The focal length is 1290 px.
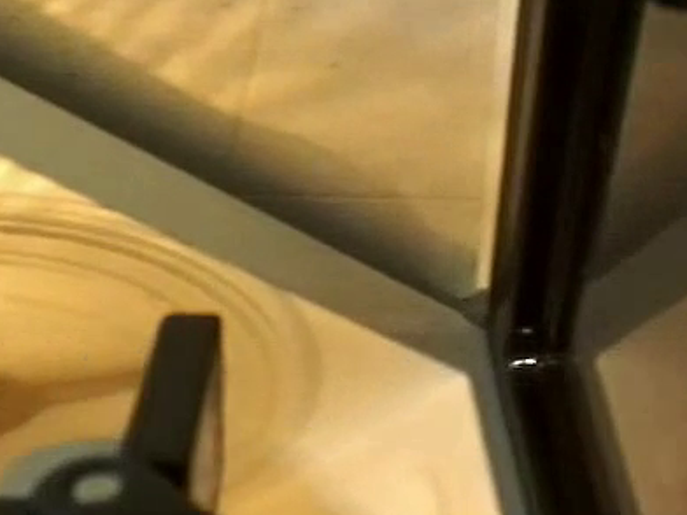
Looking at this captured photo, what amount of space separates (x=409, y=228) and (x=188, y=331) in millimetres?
383

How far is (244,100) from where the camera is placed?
0.456m

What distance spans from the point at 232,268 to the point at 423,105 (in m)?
0.093

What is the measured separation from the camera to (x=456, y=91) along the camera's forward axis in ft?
1.525

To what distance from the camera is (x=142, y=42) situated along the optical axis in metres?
0.426

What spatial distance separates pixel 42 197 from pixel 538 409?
219mm

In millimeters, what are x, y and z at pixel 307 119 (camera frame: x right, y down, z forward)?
(-13, -51, 469)

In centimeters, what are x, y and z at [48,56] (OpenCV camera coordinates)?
(-9.8, -6.7, 42.3)

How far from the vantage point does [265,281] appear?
1.514 ft

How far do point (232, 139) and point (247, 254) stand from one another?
4.5 centimetres

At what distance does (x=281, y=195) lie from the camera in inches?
19.78

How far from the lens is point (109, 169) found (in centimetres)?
42.4

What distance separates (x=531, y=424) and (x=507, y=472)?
21mm

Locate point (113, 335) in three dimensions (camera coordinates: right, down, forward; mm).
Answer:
(-85, 29, 473)

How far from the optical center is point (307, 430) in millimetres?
551

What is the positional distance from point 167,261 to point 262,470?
16.2cm

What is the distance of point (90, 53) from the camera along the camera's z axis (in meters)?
0.427

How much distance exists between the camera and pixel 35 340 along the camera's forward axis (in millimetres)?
468
